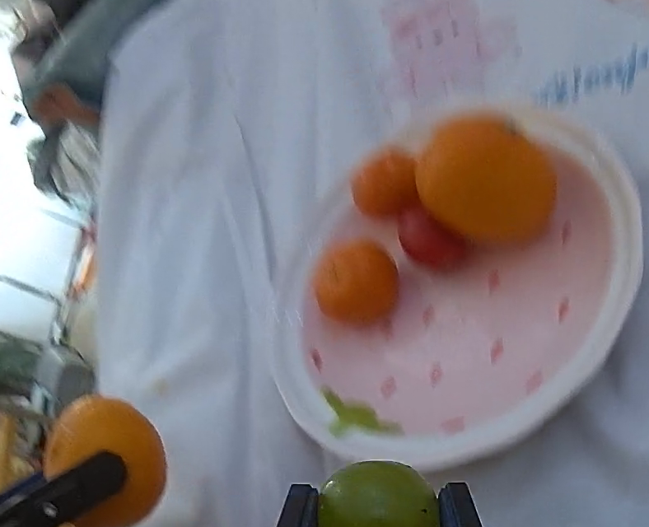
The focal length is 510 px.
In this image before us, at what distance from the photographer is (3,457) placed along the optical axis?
131.2 centimetres

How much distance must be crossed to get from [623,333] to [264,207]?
0.27 meters

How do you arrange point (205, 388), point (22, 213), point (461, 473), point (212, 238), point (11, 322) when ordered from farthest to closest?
point (22, 213) > point (11, 322) > point (212, 238) > point (205, 388) > point (461, 473)

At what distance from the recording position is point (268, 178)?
389 millimetres

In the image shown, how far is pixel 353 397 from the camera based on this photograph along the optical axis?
244mm

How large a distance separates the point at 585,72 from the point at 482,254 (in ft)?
0.39

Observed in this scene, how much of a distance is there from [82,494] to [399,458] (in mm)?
128

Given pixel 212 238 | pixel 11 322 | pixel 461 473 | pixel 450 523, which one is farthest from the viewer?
pixel 11 322

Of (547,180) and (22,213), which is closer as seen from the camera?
(547,180)

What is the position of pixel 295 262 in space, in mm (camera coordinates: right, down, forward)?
(-17, -1, 303)

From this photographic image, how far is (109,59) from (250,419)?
0.49 metres

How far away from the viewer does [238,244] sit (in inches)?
14.29

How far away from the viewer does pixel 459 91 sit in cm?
30.3

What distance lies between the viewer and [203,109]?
508 millimetres

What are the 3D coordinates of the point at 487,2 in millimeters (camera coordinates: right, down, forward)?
(108, -194, 320)

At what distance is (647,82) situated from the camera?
0.21m

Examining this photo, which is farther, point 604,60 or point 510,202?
point 604,60

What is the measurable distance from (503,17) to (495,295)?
20.4 centimetres

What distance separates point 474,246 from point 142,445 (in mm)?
184

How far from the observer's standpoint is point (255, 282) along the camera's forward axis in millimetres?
335

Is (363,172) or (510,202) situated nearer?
(510,202)

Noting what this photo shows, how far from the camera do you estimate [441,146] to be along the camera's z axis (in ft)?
0.71

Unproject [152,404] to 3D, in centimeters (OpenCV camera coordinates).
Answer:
(-12.4, 9.5, 33.7)
